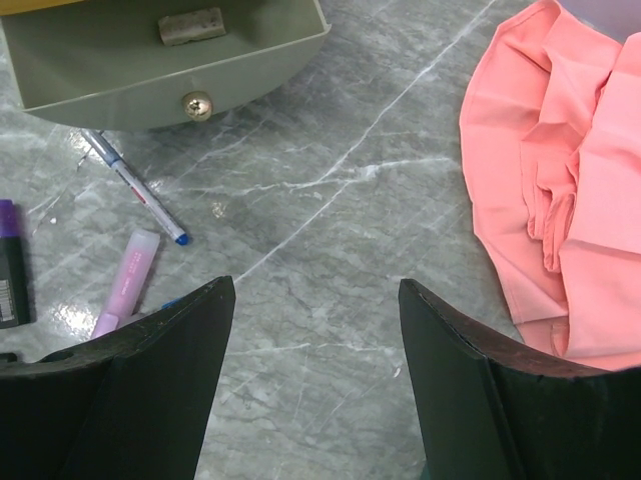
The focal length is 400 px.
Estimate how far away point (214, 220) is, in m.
0.35
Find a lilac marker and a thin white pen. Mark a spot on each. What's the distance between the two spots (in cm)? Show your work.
Lilac marker: pixel (136, 262), depth ~ 32.8 cm
Thin white pen: pixel (96, 140), depth ~ 34.5 cm
Offset in the image plane ~ 11.6 cm
Depth offset = 34.5 - 32.8 = 1.7 cm
Total distance = sqrt(offset in the image plane**2 + depth offset**2) = sqrt(11.6**2 + 1.7**2) = 11.7 cm
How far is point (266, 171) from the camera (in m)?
0.36
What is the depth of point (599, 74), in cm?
37.8
